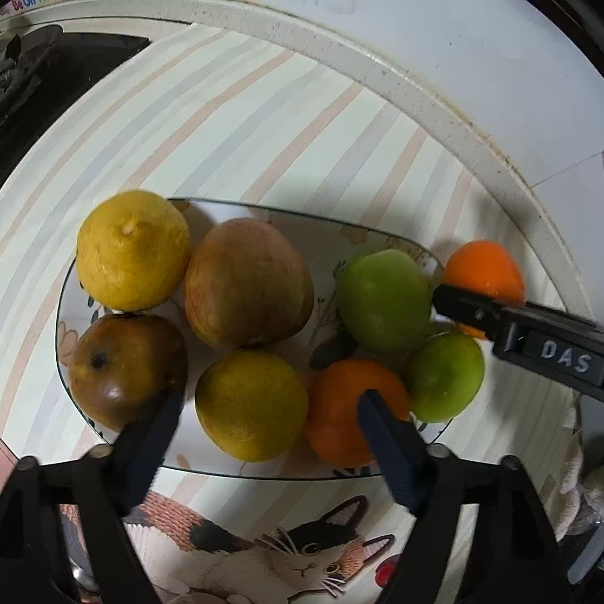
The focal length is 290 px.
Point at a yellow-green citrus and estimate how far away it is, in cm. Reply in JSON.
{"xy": [251, 409], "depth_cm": 11.8}
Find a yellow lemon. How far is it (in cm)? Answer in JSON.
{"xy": [133, 251], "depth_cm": 10.3}
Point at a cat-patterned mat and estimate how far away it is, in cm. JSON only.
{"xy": [288, 548], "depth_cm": 17.2}
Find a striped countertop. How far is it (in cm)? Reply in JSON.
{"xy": [219, 139], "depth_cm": 18.9}
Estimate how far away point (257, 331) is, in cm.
12.0
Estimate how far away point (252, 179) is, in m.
0.189
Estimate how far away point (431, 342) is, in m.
0.143
